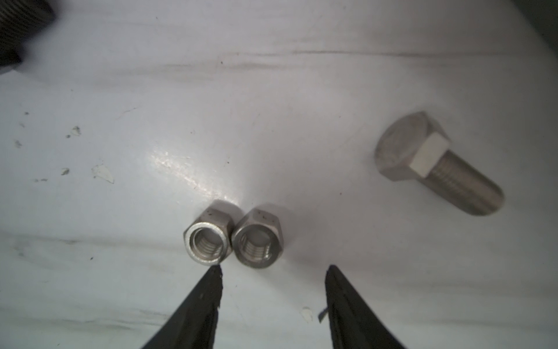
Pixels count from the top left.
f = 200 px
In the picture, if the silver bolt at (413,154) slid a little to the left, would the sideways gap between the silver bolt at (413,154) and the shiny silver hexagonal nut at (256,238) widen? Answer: no
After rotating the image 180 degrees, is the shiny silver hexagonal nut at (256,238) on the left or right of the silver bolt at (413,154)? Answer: right
